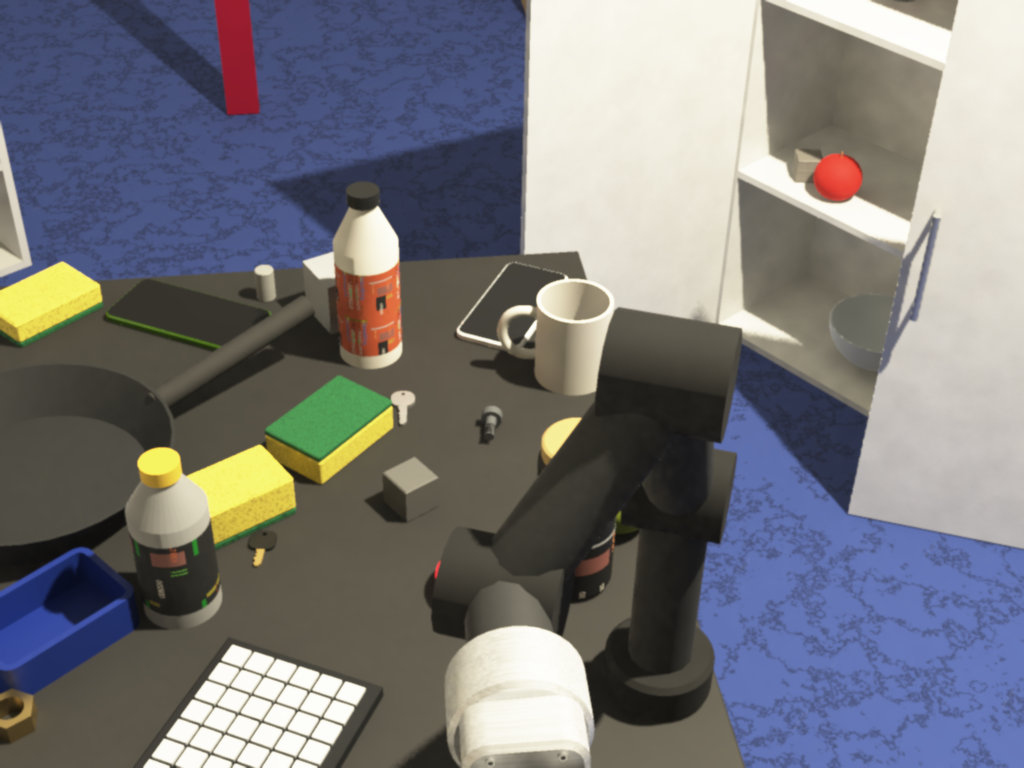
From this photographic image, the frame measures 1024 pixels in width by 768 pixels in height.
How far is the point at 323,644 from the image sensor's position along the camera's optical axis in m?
1.116

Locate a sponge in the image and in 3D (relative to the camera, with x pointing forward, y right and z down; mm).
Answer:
(329, 429), at (1272, -160, 40)

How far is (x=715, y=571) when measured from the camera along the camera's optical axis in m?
2.093

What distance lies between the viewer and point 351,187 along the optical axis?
51.63 inches

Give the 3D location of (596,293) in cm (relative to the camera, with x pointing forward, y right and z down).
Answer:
(136.9, 8.0, -8.6)

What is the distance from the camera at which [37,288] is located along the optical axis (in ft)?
4.739

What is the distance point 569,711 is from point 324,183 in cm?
236.8

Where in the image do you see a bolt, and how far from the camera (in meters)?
[491,421], 1.312 meters

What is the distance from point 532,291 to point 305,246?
1.350 metres

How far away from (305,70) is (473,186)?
2.167ft

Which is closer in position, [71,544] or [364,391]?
[71,544]

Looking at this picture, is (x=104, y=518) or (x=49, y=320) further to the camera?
(x=49, y=320)

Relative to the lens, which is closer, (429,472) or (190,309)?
(429,472)

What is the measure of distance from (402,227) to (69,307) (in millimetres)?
1426

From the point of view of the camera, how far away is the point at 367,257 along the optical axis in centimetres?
131.8

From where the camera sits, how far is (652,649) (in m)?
1.040

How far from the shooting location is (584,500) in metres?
0.771

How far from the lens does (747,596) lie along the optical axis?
2.054 m

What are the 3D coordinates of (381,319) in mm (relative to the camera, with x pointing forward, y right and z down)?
(1364, -123, -61)
